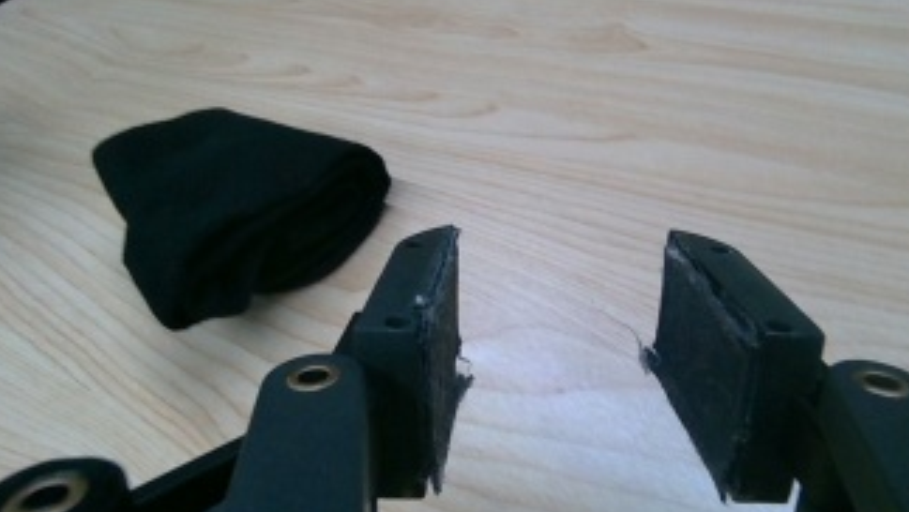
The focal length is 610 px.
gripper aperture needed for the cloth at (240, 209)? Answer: 3.4 inches.
